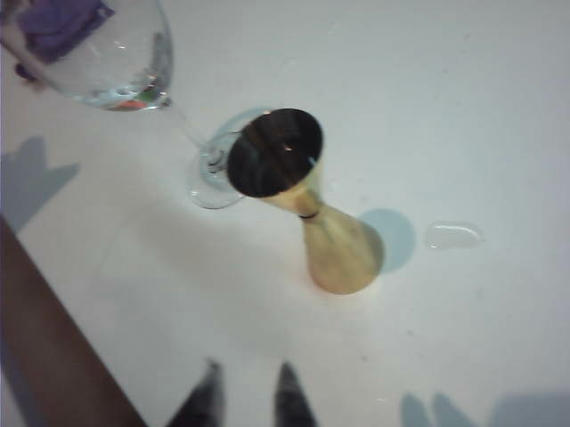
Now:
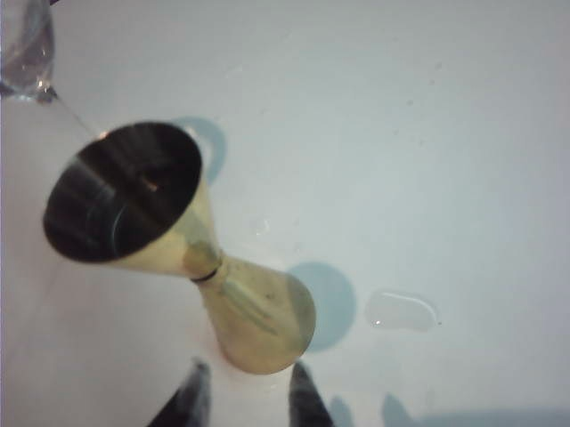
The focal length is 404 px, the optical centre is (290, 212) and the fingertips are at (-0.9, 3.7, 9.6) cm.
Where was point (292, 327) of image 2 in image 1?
[368, 256]
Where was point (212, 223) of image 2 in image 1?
[321, 175]
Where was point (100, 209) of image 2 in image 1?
[252, 164]
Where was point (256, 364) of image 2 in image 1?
[340, 286]
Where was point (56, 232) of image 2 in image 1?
[232, 177]
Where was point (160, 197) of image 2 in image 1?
[289, 158]
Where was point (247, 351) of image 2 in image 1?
[335, 274]
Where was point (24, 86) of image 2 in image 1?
[153, 100]
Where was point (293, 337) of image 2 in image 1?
[369, 264]
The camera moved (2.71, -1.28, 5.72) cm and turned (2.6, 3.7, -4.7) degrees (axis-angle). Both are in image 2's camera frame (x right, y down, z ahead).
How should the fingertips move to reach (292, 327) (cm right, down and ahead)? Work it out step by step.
Same point in image 1: (368, 256)
Lens distortion: small
Corrected for the turn = (368, 256) rotated by (-2.6, -3.7, 4.7) degrees = (337, 279)
Parallax in y = 279 − 327 = -48 px
Pixels from centre = 279 − 212 = 67 px
Depth = (focal length × move down − pixels from centre × move ahead) / parallax = (404 × (-1.28) − 67 × 5.72) / (-48) = (-517.12 − 383.24) / (-48) = -900.36 / (-48) = 18.8 cm
Right of the camera = (x − centre x) × depth / focal length = (292 − 290) × 18.8 / 404 = 0.1 cm
Down from the camera = (y − centre y) × depth / focal length = (327 − 212) × 18.8 / 404 = 5.4 cm
Offset = (right, down, depth) − fingertips = (0.1, 5.4, 18.8) − (-0.9, 3.7, 9.6) = (1.0, 1.7, 9.2) cm
Between the fingers? no
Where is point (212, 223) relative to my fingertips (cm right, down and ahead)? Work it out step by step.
Same point in image 1: (321, 175)
Lens distortion: small
Corrected for the turn = (321, 175) rotated by (-2.6, -3.7, 4.7) degrees = (297, 195)
Parallax in x = 297 − 212 = 85 px
Pixels from centre = 297 − 290 = 7 px
Depth = (focal length × move right − pixels from centre × move ahead) / parallax = (404 × 2.71 − 7 × 5.72) / 85 = (1094.84 − 40.04) / 85 = 1054.8 / 85 = 12.4 cm
Right of the camera = (x − centre x) × depth / focal length = (212 − 290) × 12.4 / 404 = -2.4 cm
Down from the camera = (y − centre y) × depth / focal length = (223 − 212) × 12.4 / 404 = 0.3 cm
Offset = (right, down, depth) − fingertips = (-2.4, 0.3, 12.4) − (-0.9, 3.7, 9.6) = (-1.5, -3.4, 2.8) cm
Between the fingers? no
